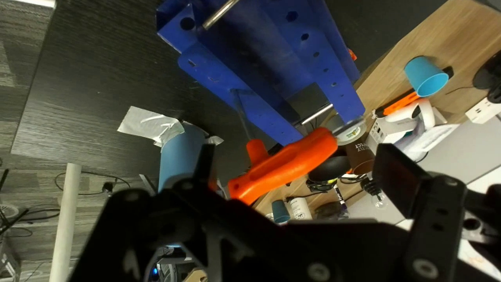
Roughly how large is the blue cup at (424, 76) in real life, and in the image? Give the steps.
Actual size ≈ 10.5 cm
Opposite edges: (409, 61), (438, 90)
Size in the image = √((438 - 409)² + (90 - 61)²) = 41 px
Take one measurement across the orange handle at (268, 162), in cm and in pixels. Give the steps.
Actual size ≈ 7.3 cm
Opposite edges: (228, 184), (328, 130)
Size in the image = √((328 - 228)² + (184 - 130)²) = 114 px
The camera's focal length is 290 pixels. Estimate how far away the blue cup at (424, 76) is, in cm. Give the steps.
Distance from the camera = focal length · actual size / size in the image = 290 · 10.5 / 41 = 74.3 cm
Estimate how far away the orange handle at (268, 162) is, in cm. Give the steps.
Distance from the camera = focal length · actual size / size in the image = 290 · 7.3 / 114 = 18.6 cm
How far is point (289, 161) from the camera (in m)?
0.175
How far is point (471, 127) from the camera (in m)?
1.109
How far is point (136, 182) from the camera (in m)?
2.222
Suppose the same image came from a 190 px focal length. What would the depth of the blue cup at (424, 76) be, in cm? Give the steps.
Distance from the camera = focal length · actual size / size in the image = 190 · 10.5 / 41 = 48.7 cm
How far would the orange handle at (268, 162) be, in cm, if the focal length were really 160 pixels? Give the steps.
Distance from the camera = focal length · actual size / size in the image = 160 · 7.3 / 114 = 10.2 cm
